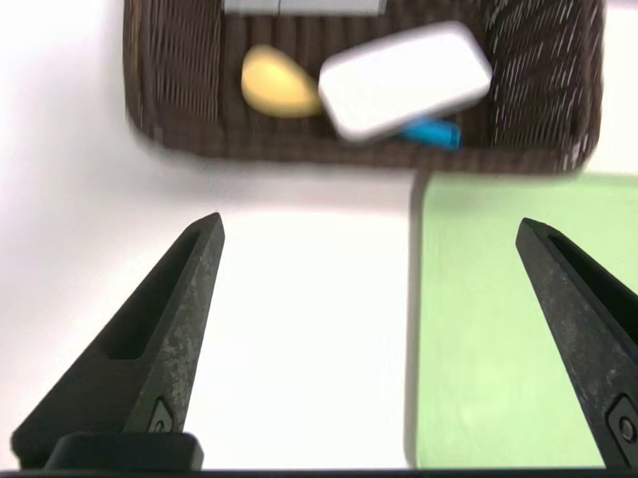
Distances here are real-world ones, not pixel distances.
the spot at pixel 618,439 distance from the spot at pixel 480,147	31 cm
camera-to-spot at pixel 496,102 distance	35 cm
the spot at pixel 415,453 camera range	34 cm
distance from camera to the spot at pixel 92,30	37 cm
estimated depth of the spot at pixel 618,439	8 cm
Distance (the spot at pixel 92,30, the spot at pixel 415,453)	44 cm
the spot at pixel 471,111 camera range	36 cm
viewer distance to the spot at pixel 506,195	36 cm
